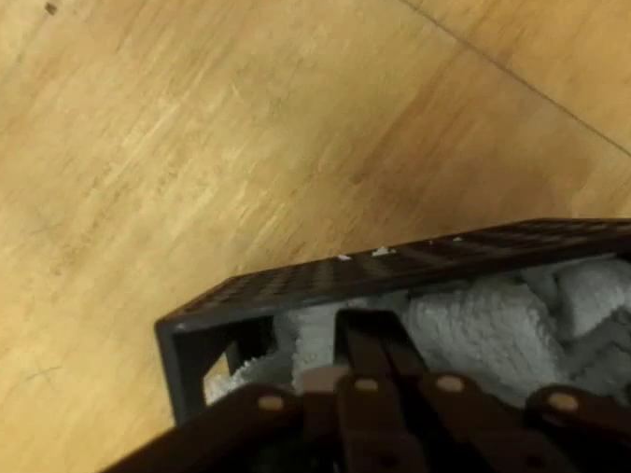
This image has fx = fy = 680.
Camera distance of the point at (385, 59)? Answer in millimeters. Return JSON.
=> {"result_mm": 304}
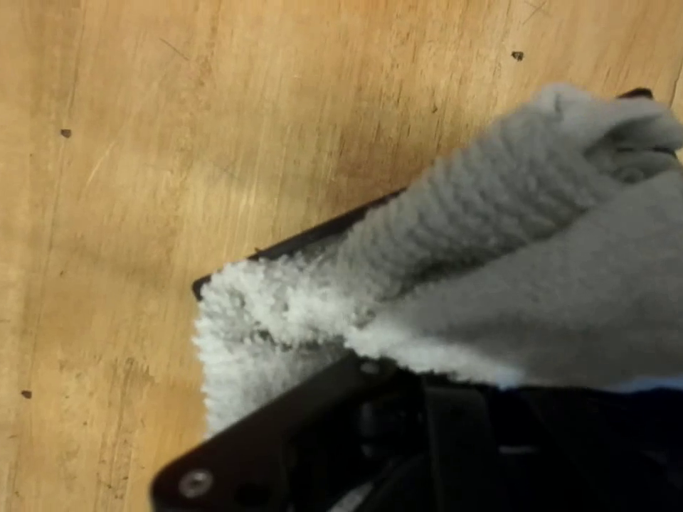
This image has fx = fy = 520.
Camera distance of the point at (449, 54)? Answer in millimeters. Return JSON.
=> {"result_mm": 266}
